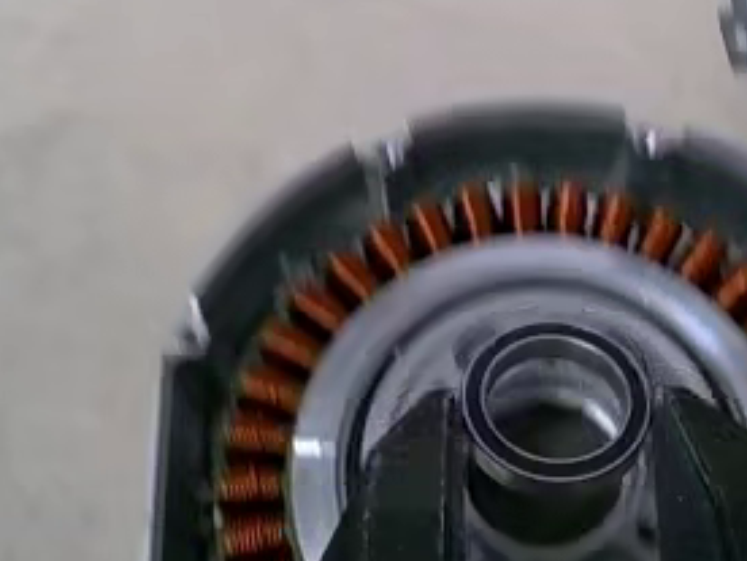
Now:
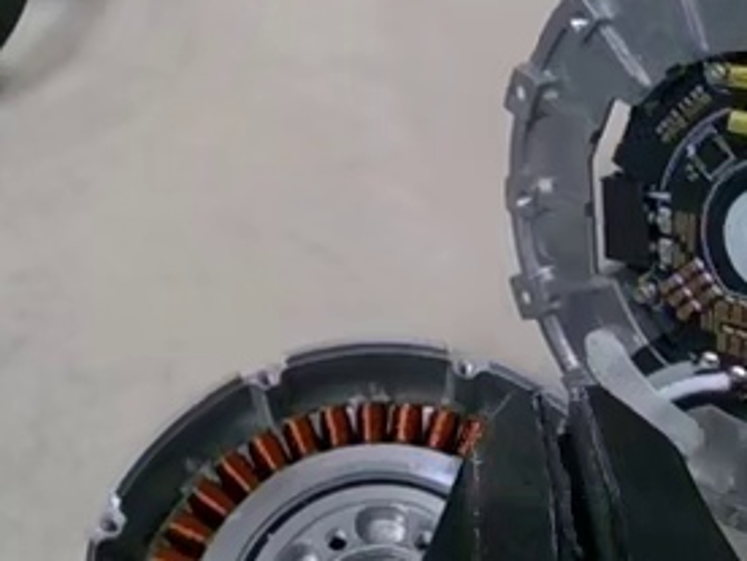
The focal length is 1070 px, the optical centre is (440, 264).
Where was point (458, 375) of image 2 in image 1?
[636, 151]
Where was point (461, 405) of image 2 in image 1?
[637, 189]
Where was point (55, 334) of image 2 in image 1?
[109, 108]
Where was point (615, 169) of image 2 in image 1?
out of view
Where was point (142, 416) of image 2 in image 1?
[219, 207]
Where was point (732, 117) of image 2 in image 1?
out of view
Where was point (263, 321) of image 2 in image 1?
[366, 93]
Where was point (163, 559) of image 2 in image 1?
[258, 380]
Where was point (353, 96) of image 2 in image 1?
out of view
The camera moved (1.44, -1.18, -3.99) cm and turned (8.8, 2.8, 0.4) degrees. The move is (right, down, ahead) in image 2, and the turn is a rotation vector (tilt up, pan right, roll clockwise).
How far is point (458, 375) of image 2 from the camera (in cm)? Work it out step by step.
Match in image 1: (636, 151)
Lens distortion: small
Corrected for the turn = (636, 151) rotated by (-8.8, -2.8, -0.4) degrees = (581, 315)
Shift in x = 581 - 458 = 123 px
Pixels from centre = 581 - 440 = 141 px
Depth = (focal length × move right - pixels from centre × move ahead) / shift = (1070 × 1.44 - 141 × (-3.99)) / 123 = (1540.8 - (-562.59)) / 123 = 2103.39 / 123 = 17.1 cm
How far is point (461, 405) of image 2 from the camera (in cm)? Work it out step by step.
Match in image 1: (637, 189)
Lens distortion: small
Corrected for the turn = (637, 189) rotated by (-8.8, -2.8, -0.4) degrees = (583, 352)
Shift in x = 583 - 461 = 122 px
Pixels from centre = 583 - 440 = 143 px
Depth = (focal length × move right - pixels from centre × move ahead) / shift = (1070 × 1.44 - 143 × (-3.99)) / 122 = (1540.8 - (-570.57)) / 122 = 2111.37 / 122 = 17.3 cm
